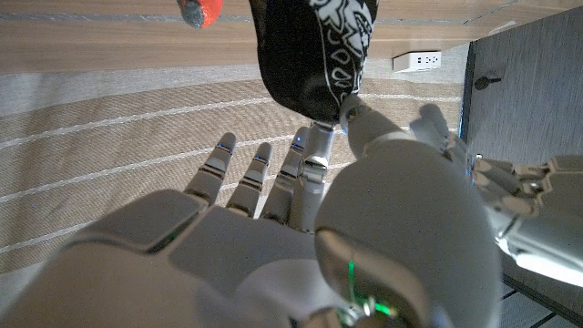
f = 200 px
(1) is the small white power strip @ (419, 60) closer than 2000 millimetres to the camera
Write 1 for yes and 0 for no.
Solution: 1
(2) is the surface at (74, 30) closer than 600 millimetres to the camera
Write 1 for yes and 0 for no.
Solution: 1
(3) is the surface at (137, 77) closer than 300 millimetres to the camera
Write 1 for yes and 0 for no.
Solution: 0
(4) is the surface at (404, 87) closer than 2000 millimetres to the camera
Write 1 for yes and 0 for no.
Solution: 1
